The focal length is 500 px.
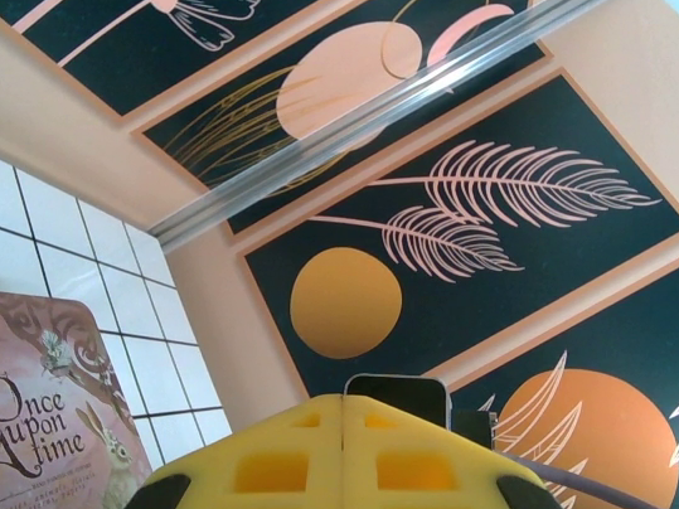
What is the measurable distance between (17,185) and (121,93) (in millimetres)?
155

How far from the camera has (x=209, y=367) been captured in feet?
2.529

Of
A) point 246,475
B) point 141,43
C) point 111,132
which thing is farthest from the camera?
point 111,132

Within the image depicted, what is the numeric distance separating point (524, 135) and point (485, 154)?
0.226ft

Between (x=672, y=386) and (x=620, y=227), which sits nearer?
(x=672, y=386)

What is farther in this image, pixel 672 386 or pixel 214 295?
pixel 214 295

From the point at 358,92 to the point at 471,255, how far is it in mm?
317

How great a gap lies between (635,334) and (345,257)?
43.4cm

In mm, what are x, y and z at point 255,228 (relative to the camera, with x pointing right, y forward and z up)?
(-145, 857, 45)

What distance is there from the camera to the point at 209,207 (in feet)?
2.811

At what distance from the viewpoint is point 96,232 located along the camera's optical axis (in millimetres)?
643

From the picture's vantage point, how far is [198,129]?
2.292 ft

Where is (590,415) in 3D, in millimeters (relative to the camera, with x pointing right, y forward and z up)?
(345, 691, -221)

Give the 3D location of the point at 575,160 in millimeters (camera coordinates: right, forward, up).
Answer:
(368, 774, 147)

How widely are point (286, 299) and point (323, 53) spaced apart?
1.253 ft

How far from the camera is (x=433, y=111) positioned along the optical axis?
84.0 centimetres

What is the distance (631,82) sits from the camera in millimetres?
782

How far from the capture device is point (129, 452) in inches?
13.70

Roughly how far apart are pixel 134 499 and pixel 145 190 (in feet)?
2.513

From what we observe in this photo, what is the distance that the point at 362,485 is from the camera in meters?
0.062

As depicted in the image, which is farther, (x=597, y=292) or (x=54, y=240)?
(x=597, y=292)

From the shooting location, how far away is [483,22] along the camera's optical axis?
78.9 centimetres

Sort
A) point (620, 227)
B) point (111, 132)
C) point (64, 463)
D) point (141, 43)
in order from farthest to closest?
point (620, 227)
point (111, 132)
point (141, 43)
point (64, 463)
